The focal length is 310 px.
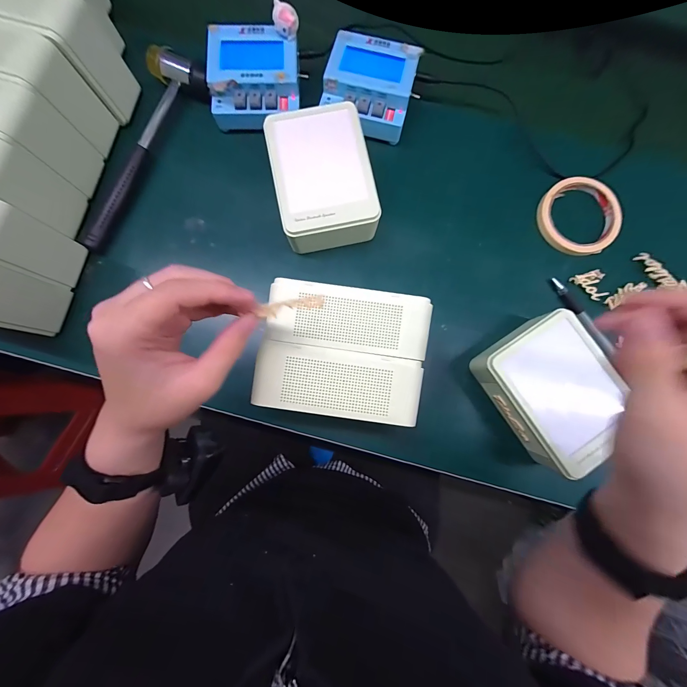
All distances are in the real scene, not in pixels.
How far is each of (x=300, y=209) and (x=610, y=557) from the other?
14.48 inches

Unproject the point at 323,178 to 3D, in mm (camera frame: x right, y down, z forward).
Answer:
(-21, -176, 327)

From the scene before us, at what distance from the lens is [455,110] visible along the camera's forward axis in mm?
393

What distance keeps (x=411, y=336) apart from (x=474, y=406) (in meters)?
0.166

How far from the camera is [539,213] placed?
1.226 feet

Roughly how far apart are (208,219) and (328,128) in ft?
0.570

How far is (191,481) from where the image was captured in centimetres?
25.1

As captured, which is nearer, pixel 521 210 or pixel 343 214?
pixel 343 214

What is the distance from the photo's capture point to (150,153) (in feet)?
1.218

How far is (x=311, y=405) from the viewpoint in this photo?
251 mm

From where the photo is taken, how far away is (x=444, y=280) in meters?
0.366

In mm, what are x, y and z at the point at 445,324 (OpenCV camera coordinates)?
(119, -23, 358)

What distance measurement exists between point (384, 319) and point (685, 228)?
17.92 inches

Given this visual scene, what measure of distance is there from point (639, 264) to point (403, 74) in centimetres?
35.7

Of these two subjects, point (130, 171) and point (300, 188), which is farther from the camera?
point (130, 171)

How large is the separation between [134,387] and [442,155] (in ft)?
1.403

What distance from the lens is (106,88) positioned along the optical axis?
0.346m

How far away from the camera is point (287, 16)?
13.09 inches

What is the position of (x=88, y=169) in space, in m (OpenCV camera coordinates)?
(-0.300, -0.205, 0.360)

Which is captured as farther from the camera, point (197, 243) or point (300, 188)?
point (197, 243)

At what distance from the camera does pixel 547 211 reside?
0.369 m
